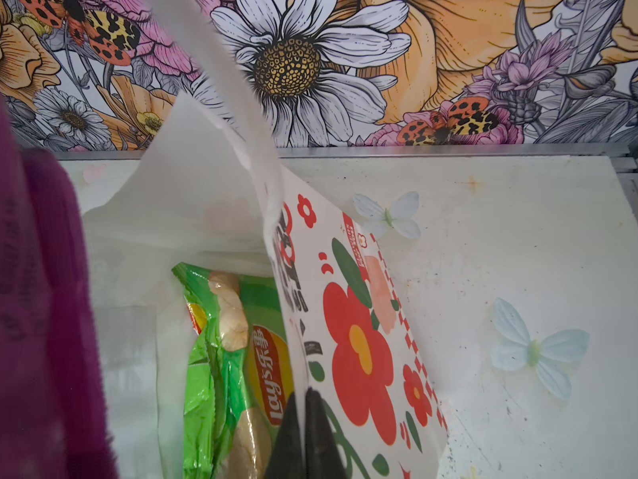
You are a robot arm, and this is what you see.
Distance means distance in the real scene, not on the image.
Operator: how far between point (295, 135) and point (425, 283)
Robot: Looks like 33cm.
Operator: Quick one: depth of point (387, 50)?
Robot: That's 38cm.
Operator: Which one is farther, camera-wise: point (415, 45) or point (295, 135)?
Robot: Point (295, 135), I'd say.
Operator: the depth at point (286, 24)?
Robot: It's 36cm away.
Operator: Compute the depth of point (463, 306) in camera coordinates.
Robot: 36cm, roughly.
